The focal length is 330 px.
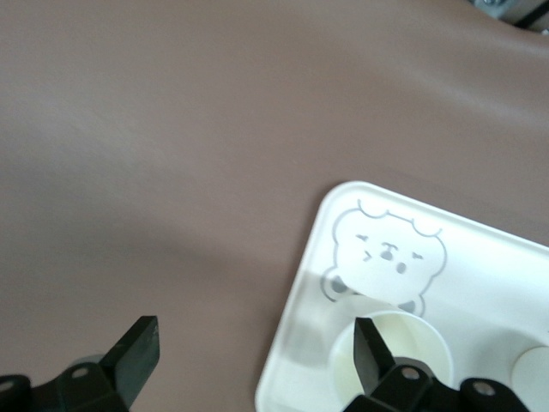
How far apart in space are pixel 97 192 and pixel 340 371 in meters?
0.234

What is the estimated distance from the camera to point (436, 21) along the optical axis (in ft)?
0.962

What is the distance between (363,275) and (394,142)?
0.385 feet

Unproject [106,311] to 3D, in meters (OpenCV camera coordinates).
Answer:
(-0.142, 0.085, 0.276)

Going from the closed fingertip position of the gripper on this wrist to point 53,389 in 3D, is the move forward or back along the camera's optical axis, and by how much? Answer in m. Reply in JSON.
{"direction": "back", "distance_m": 0.061}

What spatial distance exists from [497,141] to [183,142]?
0.275 metres

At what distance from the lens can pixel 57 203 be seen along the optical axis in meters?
0.277

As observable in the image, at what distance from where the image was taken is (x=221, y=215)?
28.2 centimetres

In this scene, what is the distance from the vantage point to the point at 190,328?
27.8 cm

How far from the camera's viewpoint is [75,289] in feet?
0.903

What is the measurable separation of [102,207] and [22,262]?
7.9 cm

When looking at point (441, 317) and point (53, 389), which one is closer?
point (53, 389)

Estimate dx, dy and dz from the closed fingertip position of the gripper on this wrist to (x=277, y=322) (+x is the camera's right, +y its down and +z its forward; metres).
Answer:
(0.011, 0.033, 0.117)

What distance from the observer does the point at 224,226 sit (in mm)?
282

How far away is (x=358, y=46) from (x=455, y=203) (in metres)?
0.162

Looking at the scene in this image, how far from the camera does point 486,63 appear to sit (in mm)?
294

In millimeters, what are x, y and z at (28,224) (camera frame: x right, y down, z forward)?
(-208, 12, 275)

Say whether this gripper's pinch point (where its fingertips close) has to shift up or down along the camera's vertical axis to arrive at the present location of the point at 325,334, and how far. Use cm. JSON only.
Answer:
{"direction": "down", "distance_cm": 4.2}

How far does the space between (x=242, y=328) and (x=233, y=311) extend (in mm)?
16

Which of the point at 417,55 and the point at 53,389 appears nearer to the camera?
the point at 53,389

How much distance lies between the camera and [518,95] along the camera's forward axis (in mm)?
294

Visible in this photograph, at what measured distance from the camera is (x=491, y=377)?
0.283 m

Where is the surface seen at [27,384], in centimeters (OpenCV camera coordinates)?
(-7.8, 5.5, 10.3)

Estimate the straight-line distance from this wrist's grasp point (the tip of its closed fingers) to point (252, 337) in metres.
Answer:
0.125
